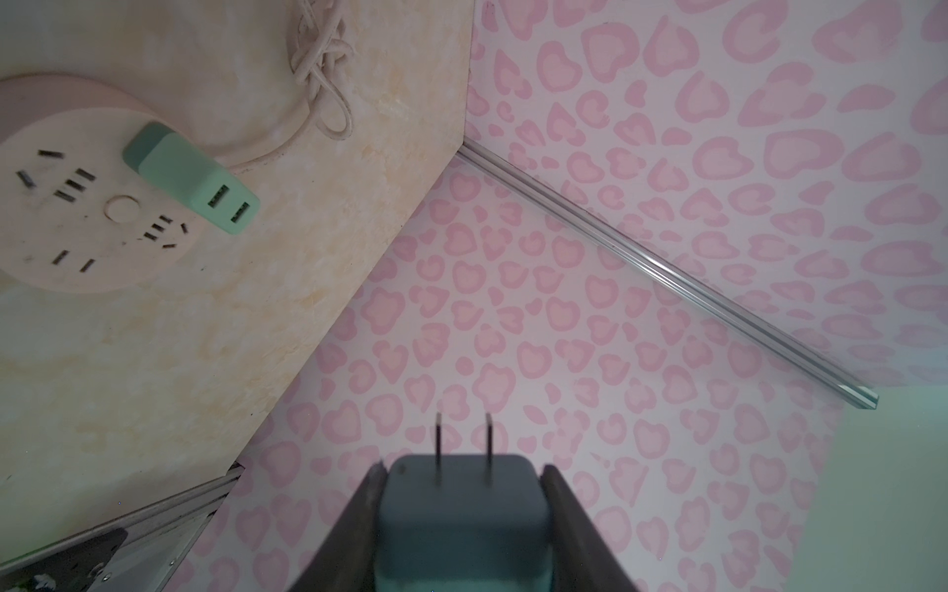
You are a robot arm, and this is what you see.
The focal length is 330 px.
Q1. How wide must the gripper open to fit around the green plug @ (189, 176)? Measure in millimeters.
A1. My estimate is 25mm.

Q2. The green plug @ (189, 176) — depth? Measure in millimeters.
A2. Maybe 163mm.

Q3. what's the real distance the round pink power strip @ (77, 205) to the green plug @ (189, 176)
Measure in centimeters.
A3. They're about 5.5cm apart.

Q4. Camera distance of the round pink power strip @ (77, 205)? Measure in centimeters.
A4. 16.1cm from the camera.

